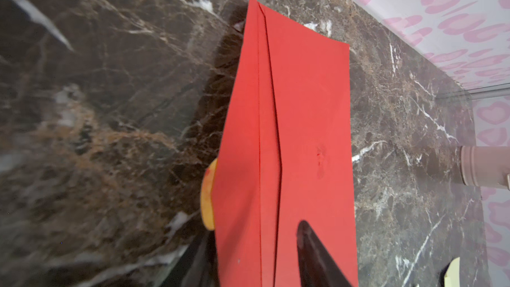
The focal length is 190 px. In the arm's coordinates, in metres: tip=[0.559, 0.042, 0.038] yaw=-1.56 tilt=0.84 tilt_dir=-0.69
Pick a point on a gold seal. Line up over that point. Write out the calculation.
Gold seal: pixel (207, 195)
Spot straight below the gripper: (242, 222)
Gap right in the picture ≈ -0.020 m
Gap up in the picture ≈ 0.015 m
Picture right, in the arm's axes = (cos(yaw), sin(yaw)) = (cos(-1.56), sin(-1.56)) = (0.011, -1.000)
Picture up, in the arm's axes = (-sin(yaw), cos(yaw)) = (1.000, 0.011)
Move = gap right * picture right + gap up * picture up = -0.020 * (0.011, -1.000) + 0.015 * (1.000, 0.011) = (0.015, 0.020) m
Target = tip + move = (0.559, 0.042) + (0.015, 0.020) = (0.574, 0.062) m
Length of the move = sqrt(0.015^2 + 0.020^2) = 0.025 m
Lined up before the move (within 0.02 m)? 0.025 >= 0.02, so no
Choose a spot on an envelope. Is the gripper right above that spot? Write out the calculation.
Envelope: pixel (308, 103)
Spot straight below the gripper: (242, 222)
Gap right in the picture ≈ 0.059 m
Gap up in the picture ≈ 0.071 m
Picture right, in the arm's axes = (cos(yaw), sin(yaw)) = (cos(-1.56), sin(-1.56)) = (0.011, -1.000)
Picture up, in the arm's axes = (-sin(yaw), cos(yaw)) = (1.000, 0.011)
Move = gap right * picture right + gap up * picture up = 0.059 * (0.011, -1.000) + 0.071 * (1.000, 0.011) = (0.072, -0.058) m
Target = tip + move = (0.559, 0.042) + (0.072, -0.058) = (0.631, -0.016) m
Length of the move = sqrt(0.072^2 + (-0.058)^2) = 0.092 m
Lined up (within 0.02 m)? 0.092 >= 0.02, so no
